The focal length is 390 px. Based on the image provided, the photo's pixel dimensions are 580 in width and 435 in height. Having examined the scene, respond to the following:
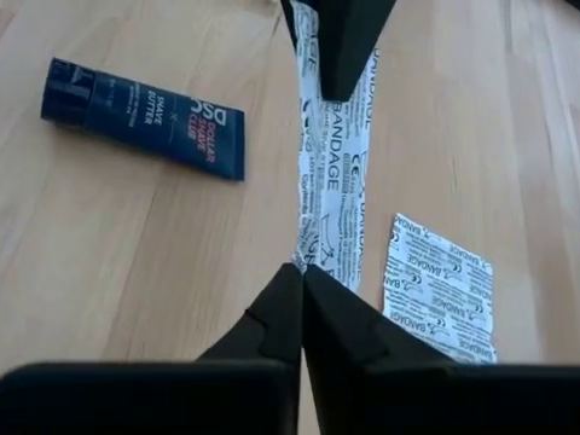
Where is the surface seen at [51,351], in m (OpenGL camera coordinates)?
(-0.098, -0.055, -0.154)

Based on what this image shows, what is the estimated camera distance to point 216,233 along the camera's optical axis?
0.204 metres

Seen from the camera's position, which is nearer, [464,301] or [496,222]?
[464,301]

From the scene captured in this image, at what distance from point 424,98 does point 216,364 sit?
0.329 meters

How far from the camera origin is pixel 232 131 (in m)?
0.222

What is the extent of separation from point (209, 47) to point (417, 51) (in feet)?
0.627

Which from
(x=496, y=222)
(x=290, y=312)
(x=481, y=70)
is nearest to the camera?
(x=290, y=312)

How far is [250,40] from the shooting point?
259mm

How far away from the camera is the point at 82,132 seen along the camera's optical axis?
0.620 feet

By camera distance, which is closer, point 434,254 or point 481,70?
point 434,254

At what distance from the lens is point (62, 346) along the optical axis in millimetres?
157

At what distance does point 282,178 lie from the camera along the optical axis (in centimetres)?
23.5

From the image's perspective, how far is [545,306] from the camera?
305 millimetres

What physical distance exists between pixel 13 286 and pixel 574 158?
0.471 meters

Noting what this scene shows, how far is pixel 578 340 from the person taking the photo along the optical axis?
30.9 centimetres

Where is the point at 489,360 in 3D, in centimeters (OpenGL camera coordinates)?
(12.7, -9.2, -25.8)

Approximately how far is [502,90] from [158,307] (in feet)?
1.212
